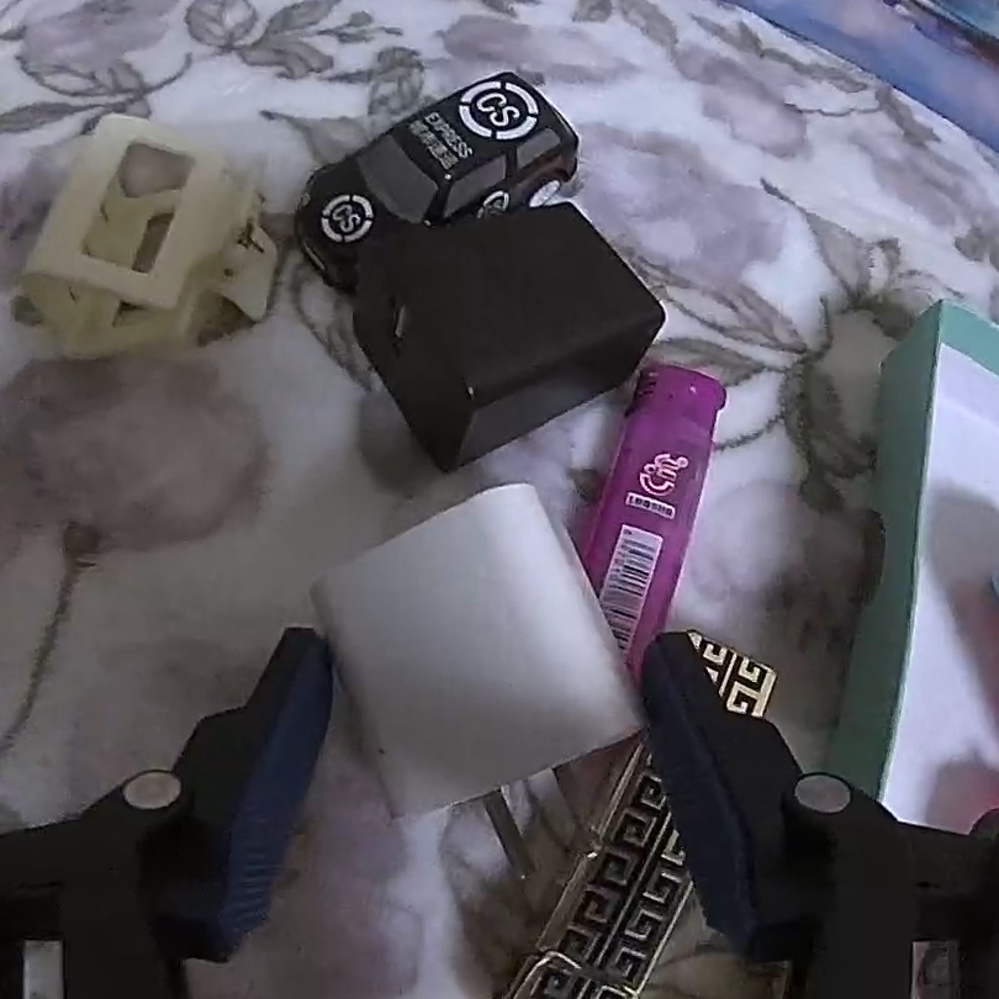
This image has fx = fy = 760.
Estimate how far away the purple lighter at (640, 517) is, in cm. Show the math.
True size ≈ 2.1 cm
Edge pixels: (593, 503), (693, 533)
Size in pixels = √((693 - 593)² + (533 - 503)²) = 104 px
Depth = focal length × true size / size in pixels = 760 × 2.1 / 104 = 15.3 cm
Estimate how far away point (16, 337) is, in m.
0.15
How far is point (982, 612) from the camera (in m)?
0.15
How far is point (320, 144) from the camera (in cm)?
18.0
